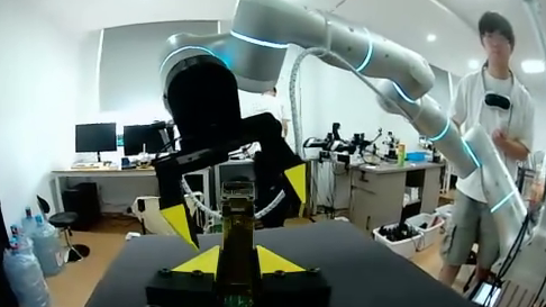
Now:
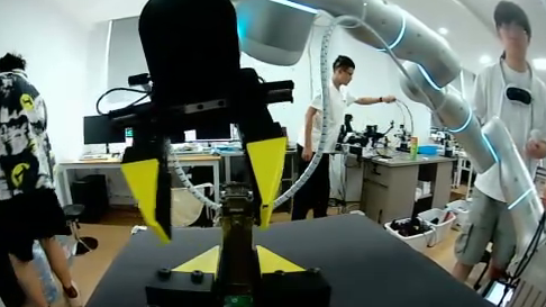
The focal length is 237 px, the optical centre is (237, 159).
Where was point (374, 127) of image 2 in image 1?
[361, 135]
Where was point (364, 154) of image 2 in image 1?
[352, 162]
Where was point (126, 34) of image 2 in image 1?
[117, 43]
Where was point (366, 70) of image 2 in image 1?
[355, 78]
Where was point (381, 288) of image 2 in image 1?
[361, 288]
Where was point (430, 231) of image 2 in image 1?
[418, 235]
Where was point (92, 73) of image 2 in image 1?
[84, 81]
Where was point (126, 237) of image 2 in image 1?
[119, 244]
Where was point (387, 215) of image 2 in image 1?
[374, 221]
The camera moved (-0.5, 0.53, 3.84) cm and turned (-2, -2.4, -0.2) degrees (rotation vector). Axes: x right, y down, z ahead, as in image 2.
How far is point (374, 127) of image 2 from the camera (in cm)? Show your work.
In image 1: (361, 135)
Lens distortion: too large to triangulate
Estimated depth ≈ 194.2 cm
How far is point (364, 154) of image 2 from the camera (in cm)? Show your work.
In image 1: (352, 162)
Lens distortion: too large to triangulate
Estimated depth ≈ 192.9 cm
